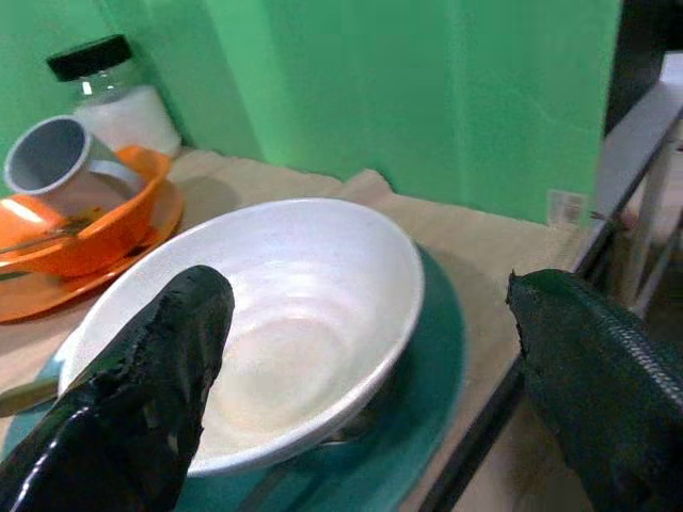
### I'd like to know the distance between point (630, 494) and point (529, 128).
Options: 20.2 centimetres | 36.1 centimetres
20.2 centimetres

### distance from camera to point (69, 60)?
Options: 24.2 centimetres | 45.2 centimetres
45.2 centimetres

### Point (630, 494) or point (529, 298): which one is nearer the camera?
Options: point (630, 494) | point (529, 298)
point (630, 494)

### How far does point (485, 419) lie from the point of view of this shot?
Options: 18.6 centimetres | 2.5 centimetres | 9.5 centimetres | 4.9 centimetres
18.6 centimetres

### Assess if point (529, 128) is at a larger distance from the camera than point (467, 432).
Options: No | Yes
Yes

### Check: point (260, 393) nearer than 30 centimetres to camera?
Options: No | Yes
Yes

